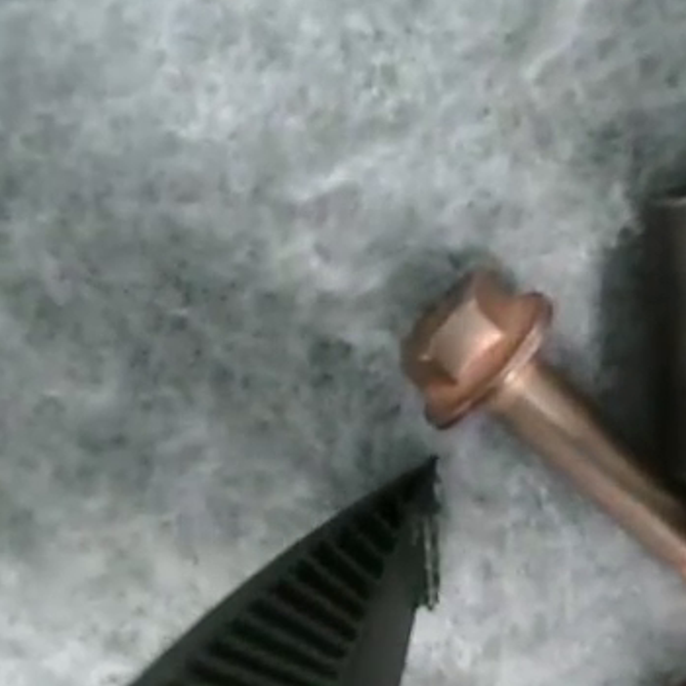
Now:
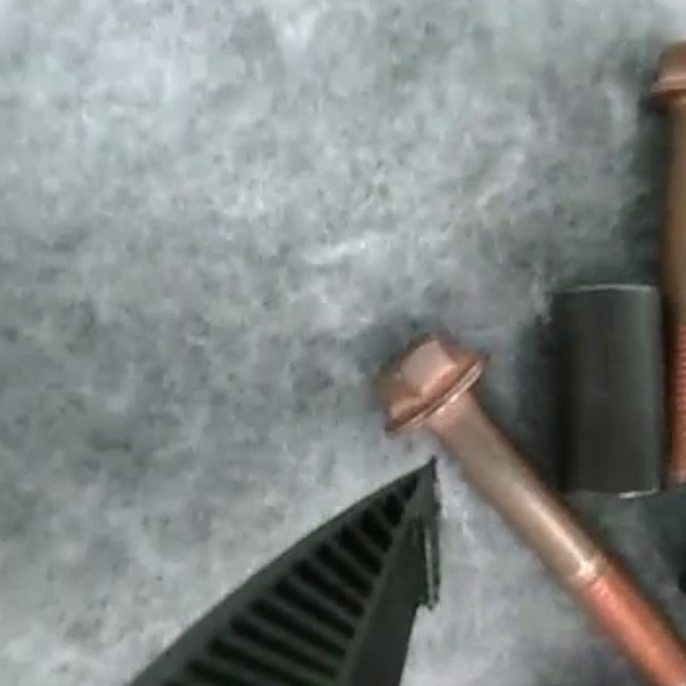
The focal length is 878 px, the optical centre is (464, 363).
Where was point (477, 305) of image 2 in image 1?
[540, 221]
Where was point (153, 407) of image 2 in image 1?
[144, 395]
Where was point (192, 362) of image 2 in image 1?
[179, 336]
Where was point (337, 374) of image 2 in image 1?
[358, 337]
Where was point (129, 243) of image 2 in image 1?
[71, 191]
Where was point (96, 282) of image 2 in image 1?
[42, 248]
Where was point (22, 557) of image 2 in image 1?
[38, 572]
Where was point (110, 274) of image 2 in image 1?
[56, 236]
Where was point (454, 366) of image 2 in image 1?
[503, 335]
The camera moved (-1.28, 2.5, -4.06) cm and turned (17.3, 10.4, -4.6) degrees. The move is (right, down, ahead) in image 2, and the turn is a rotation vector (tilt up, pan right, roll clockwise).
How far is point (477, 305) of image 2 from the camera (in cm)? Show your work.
In image 1: (540, 221)
Lens distortion: small
With the camera's turn undone = (540, 221) rotated by (-17.3, -10.4, 4.6) degrees = (380, 489)
Shift in y = 489 - 305 = 184 px
Pixels from centre = 489 - 363 = 126 px
Depth = (focal length × move down - pixels from centre × move ahead) / shift = (878 × 2.5 - 126 × (-4.06)) / 184 = (2195 - (-511.56)) / 184 = 2706.56 / 184 = 14.7 cm
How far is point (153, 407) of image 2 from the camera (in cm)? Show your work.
In image 1: (144, 395)
Lens distortion: small
With the camera's turn undone = (144, 395) rotated by (-17.3, -10.4, 4.6) degrees = (-92, 651)
Shift in x = -92 - 153 = -245 px
Pixels from centre = -92 - 464 = -556 px
Depth = (focal length × move right - pixels from centre × move ahead) / shift = (878 × (-1.28) - (-556) × (-4.06)) / (-245) = (-1123.84 - 2257.36) / (-245) = -3381.2 / (-245) = 13.8 cm
